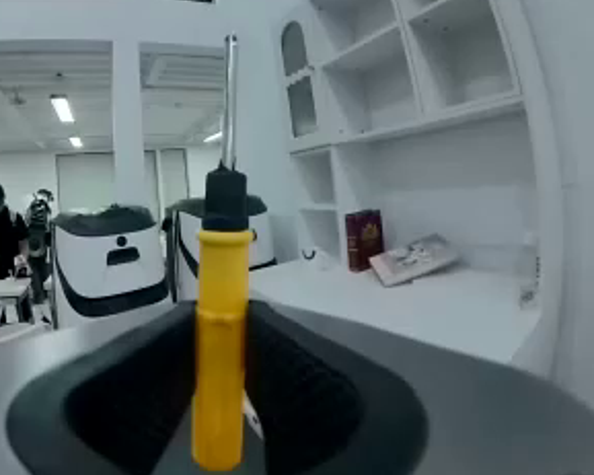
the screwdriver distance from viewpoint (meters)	0.09
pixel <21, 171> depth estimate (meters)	4.30
